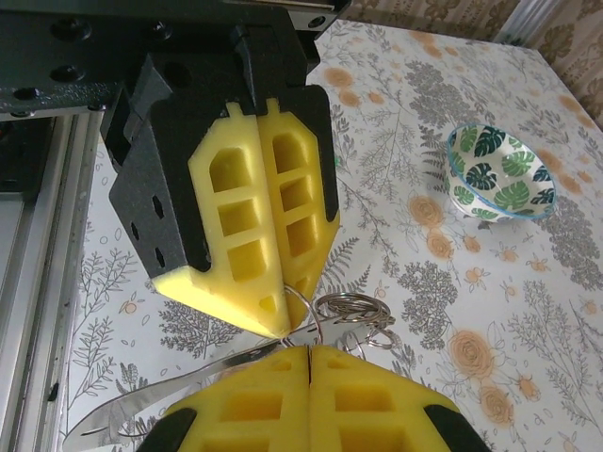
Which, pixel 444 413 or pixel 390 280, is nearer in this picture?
pixel 444 413

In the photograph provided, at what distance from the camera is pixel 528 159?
40.1cm

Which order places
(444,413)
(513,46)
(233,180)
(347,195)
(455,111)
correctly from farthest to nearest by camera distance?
(513,46) → (455,111) → (347,195) → (233,180) → (444,413)

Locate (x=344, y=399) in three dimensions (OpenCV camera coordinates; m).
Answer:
(0.008, 0.034, 0.071)

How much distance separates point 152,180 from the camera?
8.3cm

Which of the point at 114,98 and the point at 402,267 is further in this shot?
the point at 402,267

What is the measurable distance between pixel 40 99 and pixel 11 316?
9.08 inches

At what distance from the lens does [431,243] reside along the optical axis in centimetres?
36.8

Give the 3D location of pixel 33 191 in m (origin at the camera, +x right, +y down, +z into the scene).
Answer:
(-0.218, -0.027, 0.292)

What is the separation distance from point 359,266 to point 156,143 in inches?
10.88

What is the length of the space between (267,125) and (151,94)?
0.028 metres

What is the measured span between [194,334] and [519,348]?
0.283m

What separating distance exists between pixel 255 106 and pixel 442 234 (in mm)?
330

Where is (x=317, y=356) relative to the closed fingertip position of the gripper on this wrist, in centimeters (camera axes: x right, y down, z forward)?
(0.2, -0.6, -1.1)

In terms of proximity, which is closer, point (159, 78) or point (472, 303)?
point (159, 78)

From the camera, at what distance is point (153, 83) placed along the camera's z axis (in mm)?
80

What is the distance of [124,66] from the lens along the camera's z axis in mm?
84

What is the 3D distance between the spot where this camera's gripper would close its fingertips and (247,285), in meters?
0.026

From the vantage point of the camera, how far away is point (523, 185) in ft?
1.320

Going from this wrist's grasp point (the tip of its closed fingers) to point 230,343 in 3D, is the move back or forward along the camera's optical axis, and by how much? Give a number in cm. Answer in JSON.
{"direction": "forward", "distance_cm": 17.8}

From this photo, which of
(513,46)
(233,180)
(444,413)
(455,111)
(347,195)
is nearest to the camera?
(444,413)

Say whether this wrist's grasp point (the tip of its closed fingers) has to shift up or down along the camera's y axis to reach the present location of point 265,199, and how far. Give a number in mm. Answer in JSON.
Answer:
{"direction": "up", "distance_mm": 42}

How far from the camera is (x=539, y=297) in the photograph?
366mm

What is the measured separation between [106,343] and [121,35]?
0.235 m

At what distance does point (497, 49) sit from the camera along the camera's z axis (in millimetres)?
640

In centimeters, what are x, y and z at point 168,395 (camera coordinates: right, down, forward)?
(-8.9, 11.2, 23.9)

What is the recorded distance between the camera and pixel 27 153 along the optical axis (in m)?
0.305
